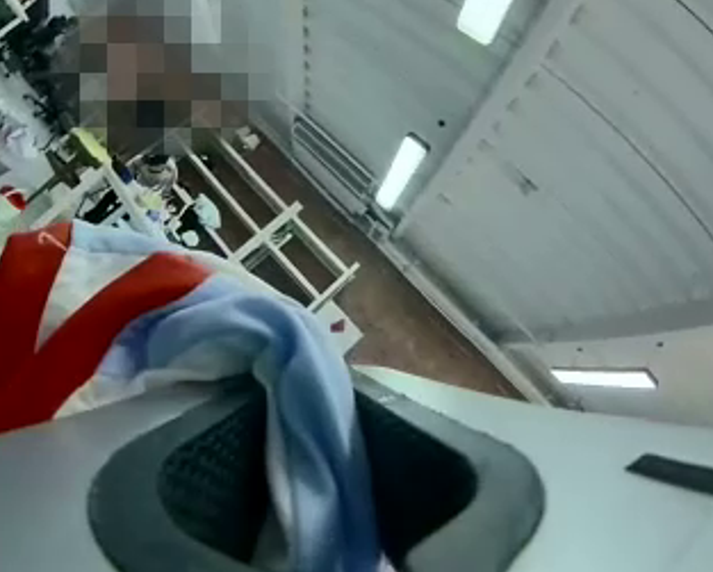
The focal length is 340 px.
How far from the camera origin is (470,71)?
195.5 centimetres

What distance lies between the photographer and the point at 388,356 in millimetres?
4411

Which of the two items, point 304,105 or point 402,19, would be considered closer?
point 402,19

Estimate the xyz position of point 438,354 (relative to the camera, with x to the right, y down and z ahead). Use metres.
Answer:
(1.048, 0.888, 4.517)

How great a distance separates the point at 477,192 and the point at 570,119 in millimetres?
1189

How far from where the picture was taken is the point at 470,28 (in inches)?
52.27

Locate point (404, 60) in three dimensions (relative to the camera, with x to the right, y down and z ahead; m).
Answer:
(0.411, -1.679, 2.251)

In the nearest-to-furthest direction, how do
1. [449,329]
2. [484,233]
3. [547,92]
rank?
[547,92] < [484,233] < [449,329]

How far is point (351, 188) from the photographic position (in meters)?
4.10

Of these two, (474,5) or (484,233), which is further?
(484,233)

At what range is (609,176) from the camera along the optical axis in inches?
71.68

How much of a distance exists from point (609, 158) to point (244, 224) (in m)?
3.70

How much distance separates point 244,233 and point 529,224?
319.9cm

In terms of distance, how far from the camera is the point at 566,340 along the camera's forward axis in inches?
127.90

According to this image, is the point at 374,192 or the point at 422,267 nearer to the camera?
the point at 374,192

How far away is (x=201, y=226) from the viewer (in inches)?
111.59

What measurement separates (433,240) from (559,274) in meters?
1.56

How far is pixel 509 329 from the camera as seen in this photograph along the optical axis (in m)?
4.24

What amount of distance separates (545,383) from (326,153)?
408.0 cm

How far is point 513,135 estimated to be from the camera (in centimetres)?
211.9

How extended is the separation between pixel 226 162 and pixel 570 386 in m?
5.32

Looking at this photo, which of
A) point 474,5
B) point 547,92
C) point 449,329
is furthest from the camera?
point 449,329

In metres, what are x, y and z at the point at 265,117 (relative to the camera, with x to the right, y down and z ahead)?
(-1.328, -2.474, 4.543)
